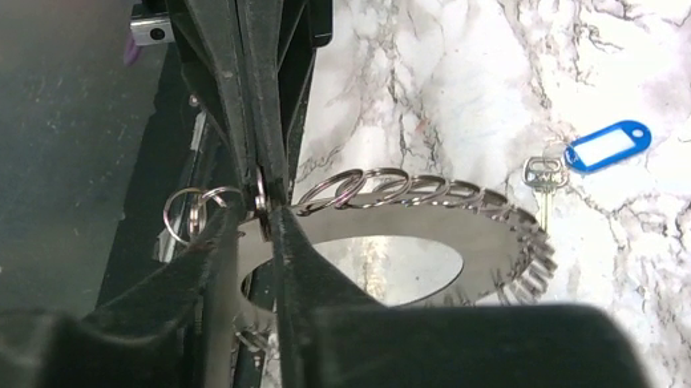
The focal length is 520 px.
- the blue-tagged key near column 622, row 140 real-world length: 5.0 cm
- width of the blue-tagged key near column 622, row 140 in scene: 2.2 cm
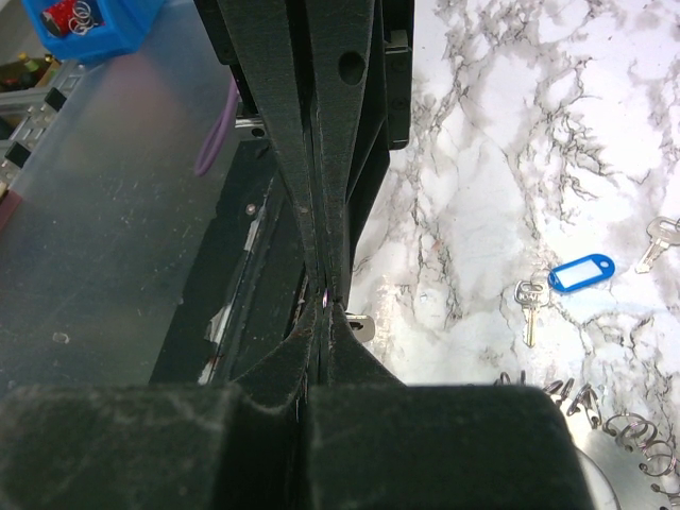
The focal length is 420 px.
- the blue tag near column 575, row 275 real-world length: 5.0 cm
- width of the blue tag near column 575, row 275 in scene: 2.1 cm
